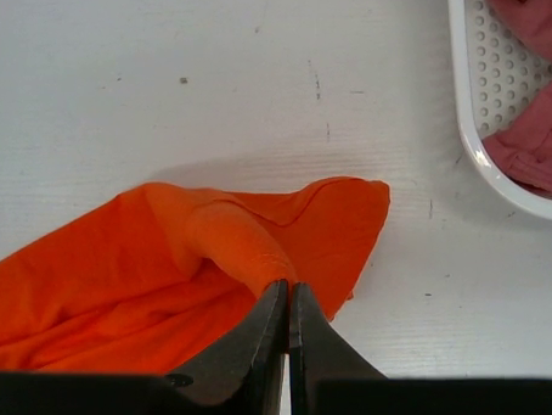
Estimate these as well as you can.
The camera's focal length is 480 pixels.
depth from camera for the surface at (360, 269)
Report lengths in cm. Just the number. 36.3
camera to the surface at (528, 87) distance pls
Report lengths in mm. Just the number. 365
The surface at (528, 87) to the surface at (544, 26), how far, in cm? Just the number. 5.2
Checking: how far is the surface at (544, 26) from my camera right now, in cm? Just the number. 32.6
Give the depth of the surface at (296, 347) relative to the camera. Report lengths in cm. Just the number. 9.1
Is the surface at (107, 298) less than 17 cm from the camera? no
